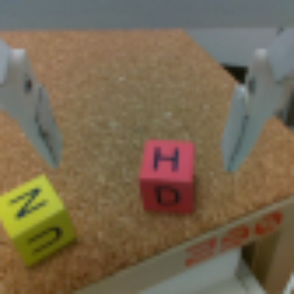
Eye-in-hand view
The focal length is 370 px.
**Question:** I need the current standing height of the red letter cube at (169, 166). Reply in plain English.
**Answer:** Its top is 0.037 meters up.

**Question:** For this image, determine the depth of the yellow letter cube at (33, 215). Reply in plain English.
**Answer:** 0.225 meters from the camera.

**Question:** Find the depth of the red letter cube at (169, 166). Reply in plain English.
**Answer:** It's roughly 0.244 meters from the lens.

